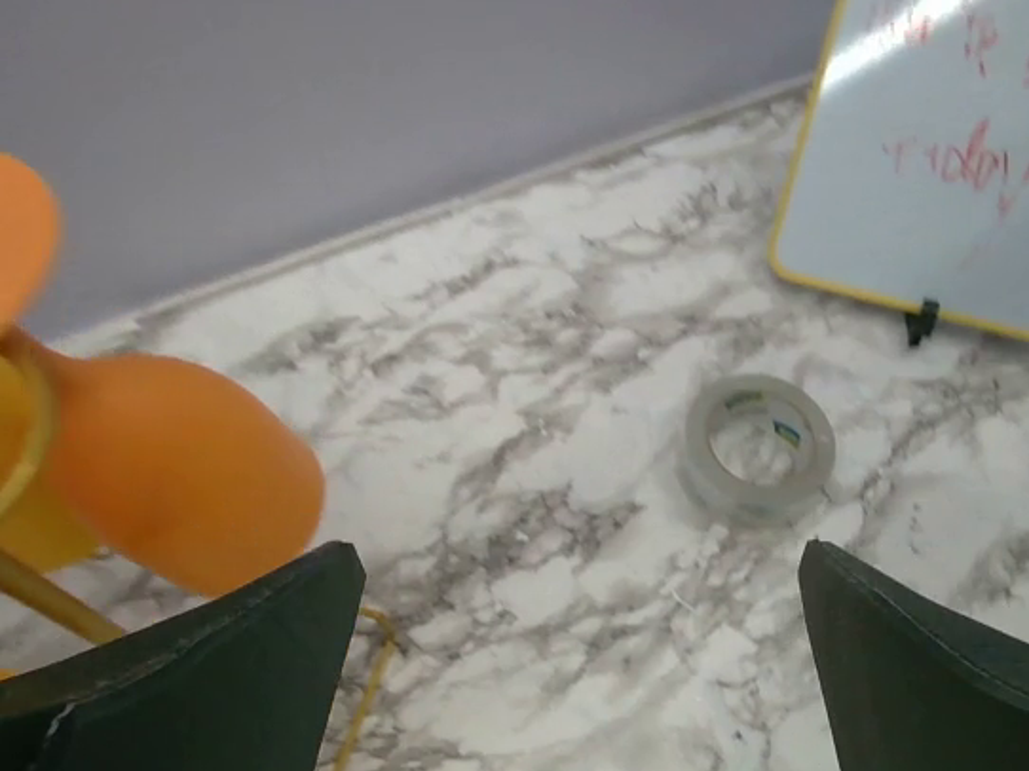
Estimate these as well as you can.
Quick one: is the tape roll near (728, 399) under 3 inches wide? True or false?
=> False
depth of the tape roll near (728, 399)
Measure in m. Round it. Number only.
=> 0.55
